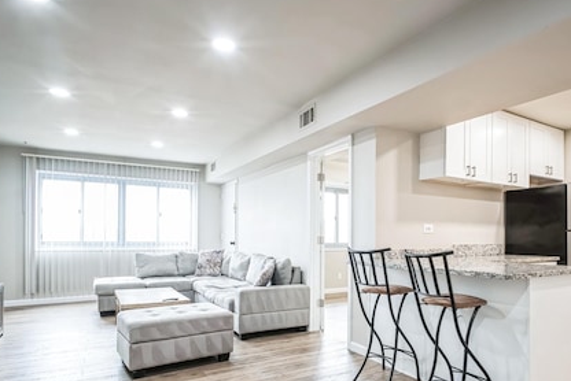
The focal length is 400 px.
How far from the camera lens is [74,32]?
2.94 meters

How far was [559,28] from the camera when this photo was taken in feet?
6.17

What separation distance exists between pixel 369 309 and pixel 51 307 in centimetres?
522

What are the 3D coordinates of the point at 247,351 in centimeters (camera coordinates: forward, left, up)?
(384, 36, -159)

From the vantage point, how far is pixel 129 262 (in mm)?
7298

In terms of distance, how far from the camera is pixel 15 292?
6.58 meters

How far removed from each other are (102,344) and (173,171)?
412 centimetres

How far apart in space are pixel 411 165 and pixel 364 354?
1887 millimetres

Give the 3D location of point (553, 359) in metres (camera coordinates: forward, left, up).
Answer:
(2.24, -1.69, -1.06)

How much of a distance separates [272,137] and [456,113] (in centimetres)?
235

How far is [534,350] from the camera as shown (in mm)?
2154

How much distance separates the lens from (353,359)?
3480 millimetres

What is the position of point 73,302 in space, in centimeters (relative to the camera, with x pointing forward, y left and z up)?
(679, 340, -185)

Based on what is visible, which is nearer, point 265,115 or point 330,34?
point 330,34

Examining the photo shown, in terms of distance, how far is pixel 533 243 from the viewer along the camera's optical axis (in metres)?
4.27

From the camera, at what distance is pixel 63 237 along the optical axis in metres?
6.94

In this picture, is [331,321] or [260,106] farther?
[331,321]

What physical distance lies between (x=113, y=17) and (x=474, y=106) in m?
2.57

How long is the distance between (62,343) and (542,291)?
4.51m

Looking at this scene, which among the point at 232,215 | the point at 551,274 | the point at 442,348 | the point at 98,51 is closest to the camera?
the point at 551,274

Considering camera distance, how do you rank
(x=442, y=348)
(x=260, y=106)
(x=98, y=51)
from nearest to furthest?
(x=442, y=348) < (x=98, y=51) < (x=260, y=106)

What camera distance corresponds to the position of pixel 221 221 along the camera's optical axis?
8201 mm

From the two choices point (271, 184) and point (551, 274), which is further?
point (271, 184)
